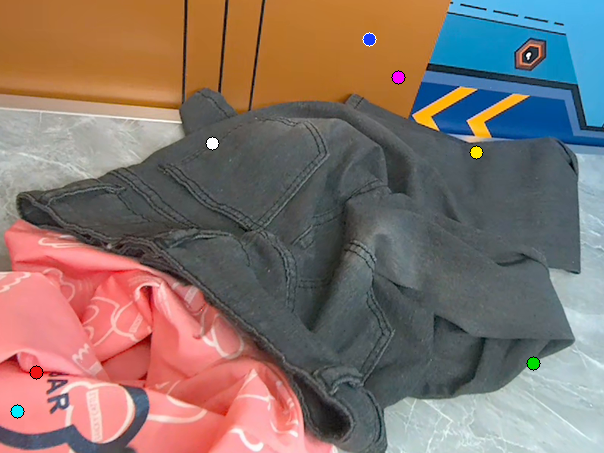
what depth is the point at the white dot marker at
Roughly 50.5 centimetres from the viewpoint.

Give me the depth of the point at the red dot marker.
Close to 25.3 centimetres.

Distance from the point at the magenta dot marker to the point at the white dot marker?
Approximately 24.2 centimetres.

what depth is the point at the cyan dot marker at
The depth is 24.7 centimetres.

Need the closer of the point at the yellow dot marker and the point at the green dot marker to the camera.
The point at the green dot marker sits closer.

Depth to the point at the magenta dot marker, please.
The depth is 60.2 centimetres.

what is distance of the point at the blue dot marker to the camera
That's 56.2 centimetres.

